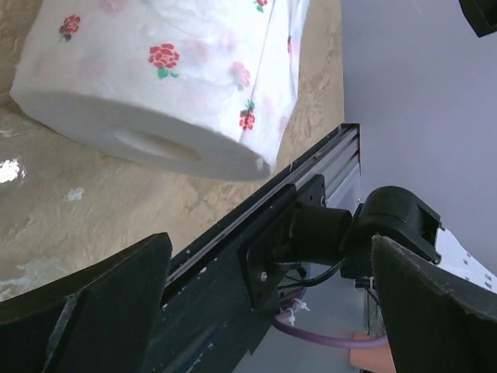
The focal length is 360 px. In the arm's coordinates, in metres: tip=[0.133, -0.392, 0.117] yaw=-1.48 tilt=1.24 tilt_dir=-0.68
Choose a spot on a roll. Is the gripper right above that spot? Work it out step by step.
Roll: at (163, 65)
Spot straight below the gripper: (93, 222)
Error right in the image ≈ -0.037 m, ignoring height (the point only appears right of the landing spot because of the viewpoint)
Error up in the image ≈ 0.067 m
Image right, in the arm's axes = (cos(yaw), sin(yaw)) = (cos(-1.48), sin(-1.48)) = (0.091, -0.996)
Image up, in the arm's axes = (-sin(yaw), cos(yaw)) = (0.996, 0.091)
Move = error right × image right + error up × image up = -0.037 × (0.091, -0.996) + 0.067 × (0.996, 0.091) = (0.063, 0.043) m
Goal = tip + move = (0.133, -0.392) + (0.063, 0.043) = (0.196, -0.349) m
Distance to move = √(0.063² + 0.043²) = 0.076 m
Lined up (within 0.02 m)? 0.076 ≥ 0.02, so no
